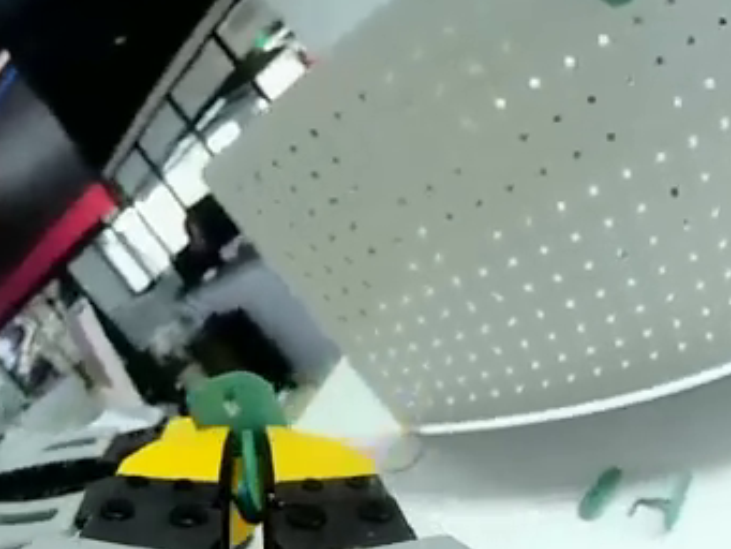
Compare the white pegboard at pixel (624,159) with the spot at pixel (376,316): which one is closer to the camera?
white pegboard at pixel (624,159)
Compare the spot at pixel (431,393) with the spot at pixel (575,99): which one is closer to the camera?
spot at pixel (575,99)
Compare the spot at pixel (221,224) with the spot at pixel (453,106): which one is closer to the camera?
spot at pixel (453,106)
